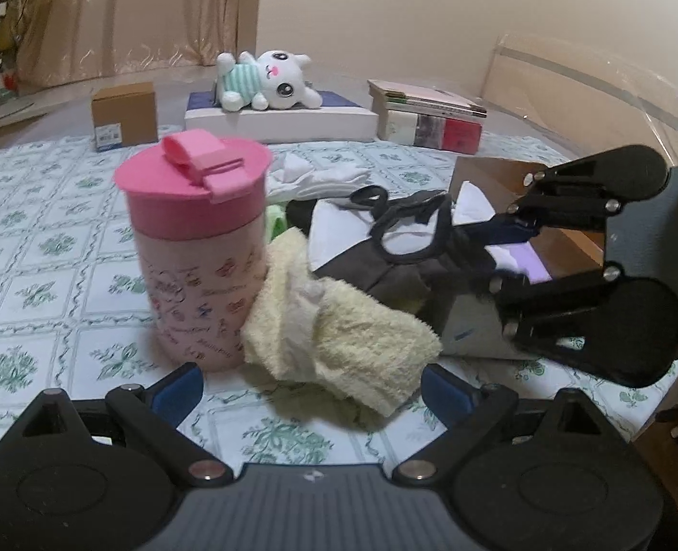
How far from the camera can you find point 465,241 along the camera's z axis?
21.0cm

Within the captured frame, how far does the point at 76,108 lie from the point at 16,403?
3.453 feet

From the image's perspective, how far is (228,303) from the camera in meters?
0.204

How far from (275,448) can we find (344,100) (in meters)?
0.733

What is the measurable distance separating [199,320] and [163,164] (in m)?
0.094

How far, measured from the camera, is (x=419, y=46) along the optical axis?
1.424 meters

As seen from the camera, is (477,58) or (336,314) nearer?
(336,314)

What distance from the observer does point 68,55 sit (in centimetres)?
133.0

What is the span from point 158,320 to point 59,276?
159mm

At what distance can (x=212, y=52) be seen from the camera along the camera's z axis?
1.677m

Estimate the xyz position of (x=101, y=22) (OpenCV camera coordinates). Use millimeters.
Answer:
(-1308, -1456, 1299)

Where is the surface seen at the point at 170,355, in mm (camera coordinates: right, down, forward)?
(-118, 56, 229)

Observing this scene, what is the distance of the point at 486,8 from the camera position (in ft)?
4.447

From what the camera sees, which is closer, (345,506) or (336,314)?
(345,506)

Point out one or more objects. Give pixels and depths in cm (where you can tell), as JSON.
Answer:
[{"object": "tissue box", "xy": [466, 321], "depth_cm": 24.1}, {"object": "small cardboard box", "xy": [123, 115], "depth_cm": 50.9}, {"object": "flat white box", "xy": [284, 115], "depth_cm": 58.0}, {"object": "yellow towel", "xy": [346, 341], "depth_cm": 18.9}, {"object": "white plush", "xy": [269, 79], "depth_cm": 54.7}, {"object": "brown cardboard tray", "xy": [490, 177]}]

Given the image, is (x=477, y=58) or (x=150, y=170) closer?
(x=150, y=170)

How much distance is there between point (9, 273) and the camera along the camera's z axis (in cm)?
25.2

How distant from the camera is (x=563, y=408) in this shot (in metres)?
0.078
